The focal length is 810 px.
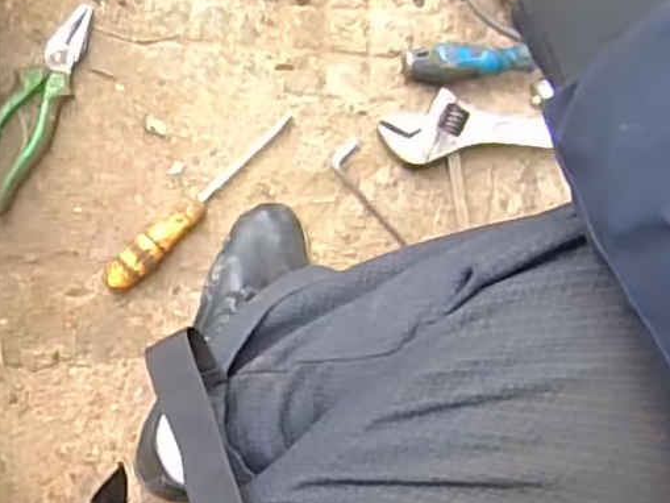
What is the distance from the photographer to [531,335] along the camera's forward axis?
0.383 metres

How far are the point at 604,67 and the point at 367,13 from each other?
1.565 ft

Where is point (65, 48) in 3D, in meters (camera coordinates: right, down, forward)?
(-0.233, -0.176, 0.666)

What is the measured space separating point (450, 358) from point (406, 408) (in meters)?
0.033

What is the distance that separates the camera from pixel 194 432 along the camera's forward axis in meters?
0.461

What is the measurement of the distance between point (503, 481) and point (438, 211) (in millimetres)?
423

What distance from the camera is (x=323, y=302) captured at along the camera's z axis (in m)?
0.567

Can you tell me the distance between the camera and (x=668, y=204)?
0.963ft

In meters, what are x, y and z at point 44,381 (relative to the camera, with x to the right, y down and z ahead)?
(-0.256, 0.114, 0.688)

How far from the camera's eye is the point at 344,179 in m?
0.744

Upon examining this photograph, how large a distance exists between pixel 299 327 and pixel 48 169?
0.944ft

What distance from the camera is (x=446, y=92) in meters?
0.751

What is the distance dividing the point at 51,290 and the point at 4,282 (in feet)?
0.137

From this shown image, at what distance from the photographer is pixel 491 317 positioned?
397 mm

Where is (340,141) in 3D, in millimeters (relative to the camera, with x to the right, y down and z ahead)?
(2, -101, 746)

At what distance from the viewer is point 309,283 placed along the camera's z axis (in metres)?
0.587

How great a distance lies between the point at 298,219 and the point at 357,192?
0.059 metres

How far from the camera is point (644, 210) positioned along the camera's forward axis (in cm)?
30.0
